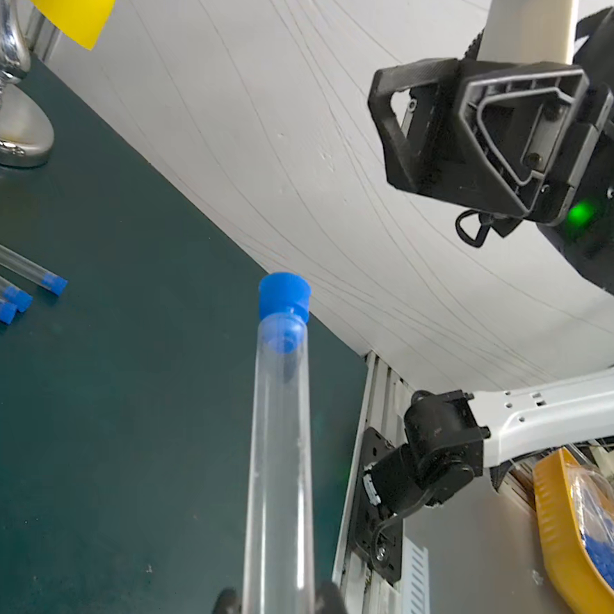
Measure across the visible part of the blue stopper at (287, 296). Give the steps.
Real span ≈ 1.6 cm
Edge pixels: (259, 294), (309, 299)
Span in the image = sqrt((309 - 259)^2 + (299 - 294)^2) = 50 px
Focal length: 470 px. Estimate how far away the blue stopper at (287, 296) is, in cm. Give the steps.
Distance from the camera = focal length * real span / span in the image = 470 * 1.6 / 50 = 15.0 cm
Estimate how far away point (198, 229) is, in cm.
70.7
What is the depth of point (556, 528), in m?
0.75
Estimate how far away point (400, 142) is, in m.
0.24
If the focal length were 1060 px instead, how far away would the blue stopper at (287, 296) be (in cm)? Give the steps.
Distance from the camera = focal length * real span / span in the image = 1060 * 1.6 / 50 = 33.9 cm
